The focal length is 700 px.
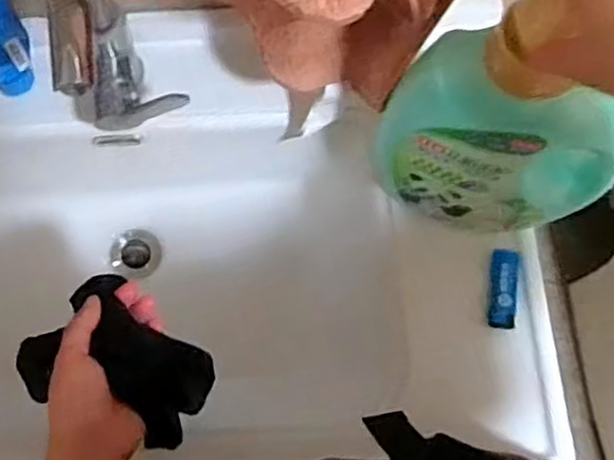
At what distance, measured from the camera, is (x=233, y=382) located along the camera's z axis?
2.314 feet

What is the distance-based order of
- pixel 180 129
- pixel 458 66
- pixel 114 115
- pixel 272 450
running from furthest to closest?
pixel 180 129
pixel 272 450
pixel 114 115
pixel 458 66

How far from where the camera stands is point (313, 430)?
2.296 feet

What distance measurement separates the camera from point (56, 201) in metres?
0.757

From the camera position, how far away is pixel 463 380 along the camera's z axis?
2.213 feet

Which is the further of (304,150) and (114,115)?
(304,150)

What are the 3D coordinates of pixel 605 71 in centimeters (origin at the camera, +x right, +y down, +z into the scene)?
(14.0, -7.5, 36.4)

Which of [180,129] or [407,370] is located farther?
[180,129]

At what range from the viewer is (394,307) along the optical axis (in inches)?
27.36

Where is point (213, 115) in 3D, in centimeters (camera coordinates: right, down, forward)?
(-10.5, -12.7, 77.5)

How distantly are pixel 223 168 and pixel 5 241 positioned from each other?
25.7 cm

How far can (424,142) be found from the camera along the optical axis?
1.891 ft

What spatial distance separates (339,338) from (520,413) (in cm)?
17.6

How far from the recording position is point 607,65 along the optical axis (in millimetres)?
361

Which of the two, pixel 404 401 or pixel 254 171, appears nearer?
pixel 404 401

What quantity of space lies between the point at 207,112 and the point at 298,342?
0.890 ft

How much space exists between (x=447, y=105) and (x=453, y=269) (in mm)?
218

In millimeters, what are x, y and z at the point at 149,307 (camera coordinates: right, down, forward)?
(-123, 61, 537)

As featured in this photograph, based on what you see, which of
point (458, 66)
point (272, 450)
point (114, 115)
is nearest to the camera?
point (458, 66)

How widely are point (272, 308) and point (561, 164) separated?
11.77 inches

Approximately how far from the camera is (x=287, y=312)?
28.55 inches

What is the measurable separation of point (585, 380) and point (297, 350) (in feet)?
3.353

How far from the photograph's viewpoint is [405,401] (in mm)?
670
